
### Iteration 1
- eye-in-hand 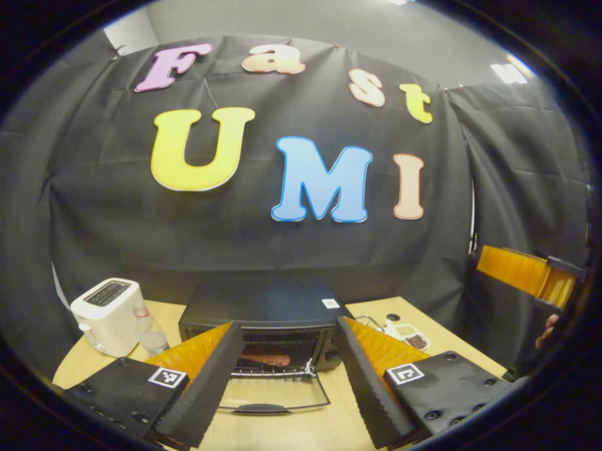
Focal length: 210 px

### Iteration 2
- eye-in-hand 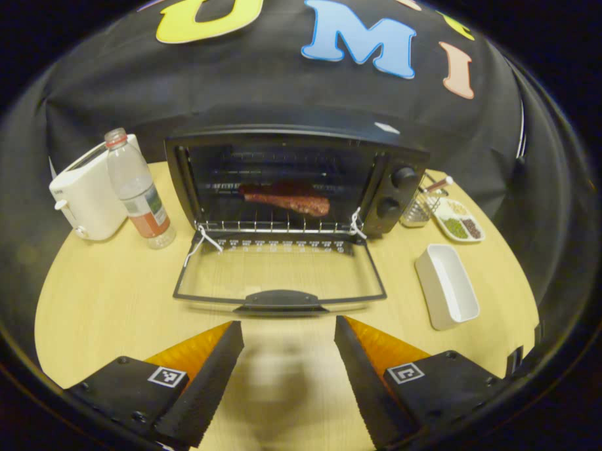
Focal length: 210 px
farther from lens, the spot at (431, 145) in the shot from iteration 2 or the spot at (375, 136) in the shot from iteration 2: The spot at (431, 145) in the shot from iteration 2.
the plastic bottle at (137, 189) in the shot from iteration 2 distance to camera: 8.7 in.
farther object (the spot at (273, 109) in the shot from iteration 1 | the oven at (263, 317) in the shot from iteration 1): The spot at (273, 109) in the shot from iteration 1.
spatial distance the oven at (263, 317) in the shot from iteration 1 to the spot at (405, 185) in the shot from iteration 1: 29.8 in.
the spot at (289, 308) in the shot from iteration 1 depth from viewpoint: 16.2 in.
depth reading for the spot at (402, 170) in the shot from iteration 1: 30.0 in.
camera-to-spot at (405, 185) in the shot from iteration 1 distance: 30.6 in.
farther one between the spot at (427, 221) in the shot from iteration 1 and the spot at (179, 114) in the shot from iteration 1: The spot at (427, 221) in the shot from iteration 1.
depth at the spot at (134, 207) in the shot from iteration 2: 9.2 in.
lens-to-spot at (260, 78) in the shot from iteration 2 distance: 16.3 in.
